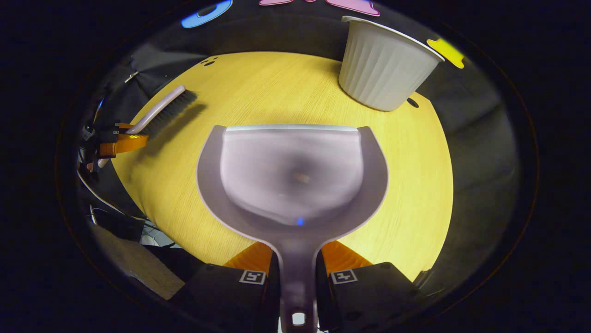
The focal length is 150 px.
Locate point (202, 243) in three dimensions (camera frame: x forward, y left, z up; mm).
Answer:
(161, 141, -125)

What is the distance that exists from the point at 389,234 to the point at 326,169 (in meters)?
0.16

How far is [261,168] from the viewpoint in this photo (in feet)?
0.58

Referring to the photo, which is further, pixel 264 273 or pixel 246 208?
pixel 246 208

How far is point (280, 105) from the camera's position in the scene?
256 mm

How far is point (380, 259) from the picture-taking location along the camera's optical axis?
161mm

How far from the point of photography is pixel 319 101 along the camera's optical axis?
0.27 metres

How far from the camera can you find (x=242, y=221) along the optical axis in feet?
0.45

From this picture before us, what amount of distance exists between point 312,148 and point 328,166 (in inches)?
1.29

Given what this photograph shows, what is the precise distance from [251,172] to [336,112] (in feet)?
0.66

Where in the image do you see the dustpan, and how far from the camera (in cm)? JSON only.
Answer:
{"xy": [291, 180], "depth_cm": 17.6}

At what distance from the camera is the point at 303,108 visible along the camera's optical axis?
10.07 inches

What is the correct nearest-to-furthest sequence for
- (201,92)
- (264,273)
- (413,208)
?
(264,273) → (413,208) → (201,92)

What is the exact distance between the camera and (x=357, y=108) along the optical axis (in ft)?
0.88

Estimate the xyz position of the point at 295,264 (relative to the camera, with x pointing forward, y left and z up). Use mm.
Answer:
(91, 1, -81)

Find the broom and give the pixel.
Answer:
[159,111]

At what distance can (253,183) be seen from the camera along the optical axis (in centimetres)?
17.2

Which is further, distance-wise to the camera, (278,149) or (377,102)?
(377,102)

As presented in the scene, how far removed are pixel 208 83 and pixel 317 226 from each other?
0.46 metres
